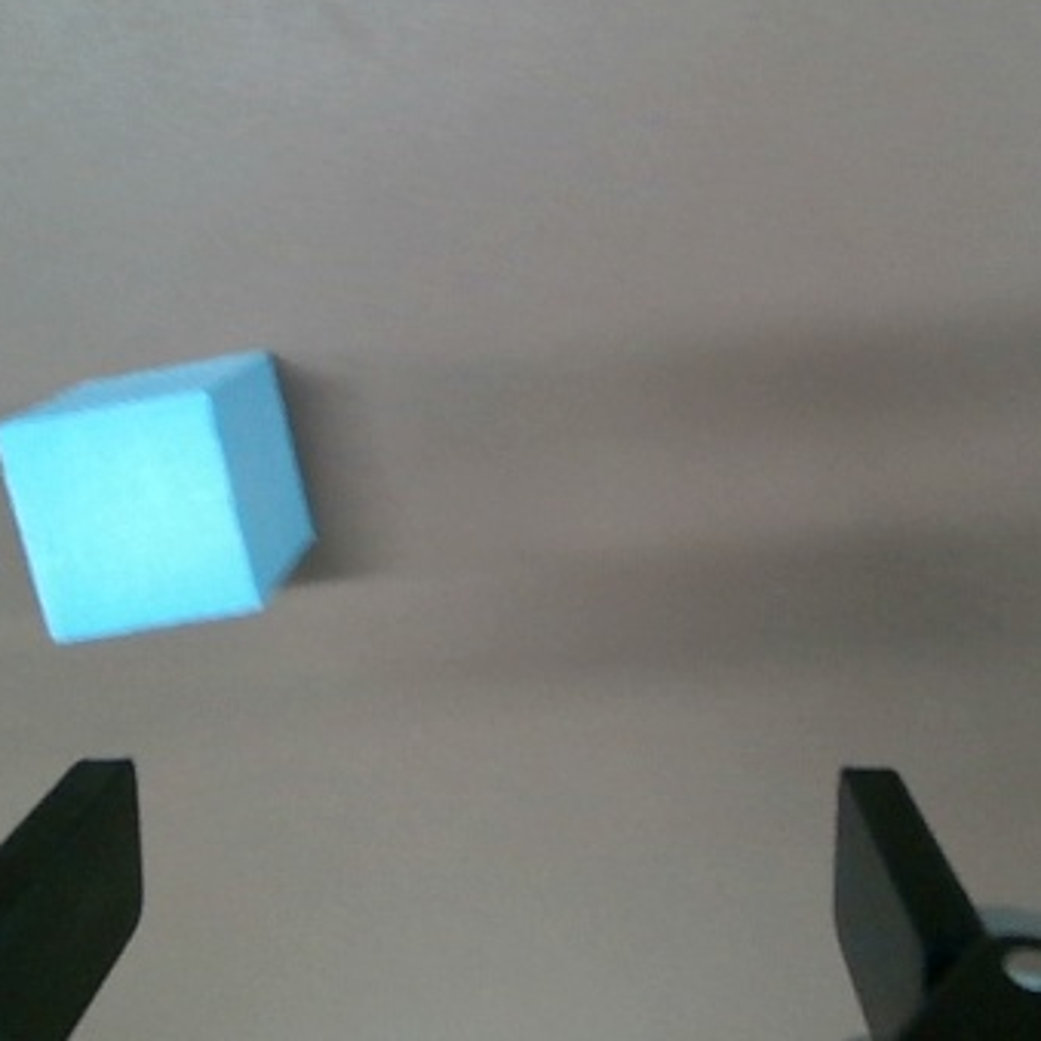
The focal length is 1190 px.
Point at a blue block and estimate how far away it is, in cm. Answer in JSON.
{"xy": [155, 495], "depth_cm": 31.2}
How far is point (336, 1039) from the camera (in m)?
0.408
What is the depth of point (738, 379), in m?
0.362
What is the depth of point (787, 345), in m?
0.360
